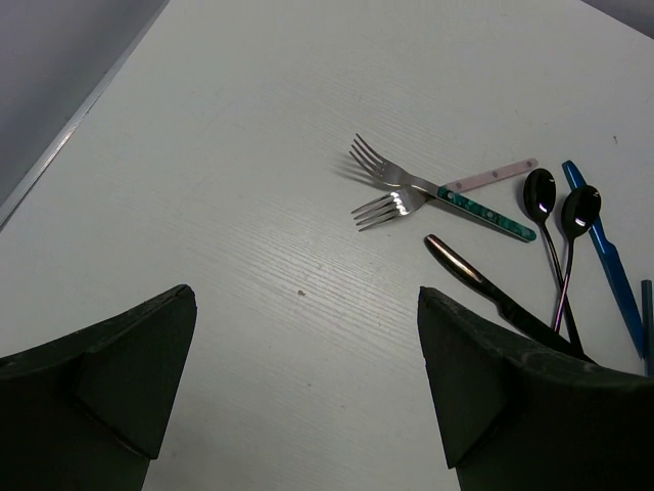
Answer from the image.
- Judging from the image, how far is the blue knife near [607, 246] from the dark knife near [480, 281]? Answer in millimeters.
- approx. 157 millimeters
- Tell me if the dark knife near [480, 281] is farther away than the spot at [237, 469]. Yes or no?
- yes
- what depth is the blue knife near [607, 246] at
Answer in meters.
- approx. 0.419 meters
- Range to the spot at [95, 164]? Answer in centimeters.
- approx. 35.9 centimeters
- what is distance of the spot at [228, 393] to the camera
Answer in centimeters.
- approx. 33.3 centimeters
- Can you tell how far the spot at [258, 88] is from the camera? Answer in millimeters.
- approx. 401 millimeters
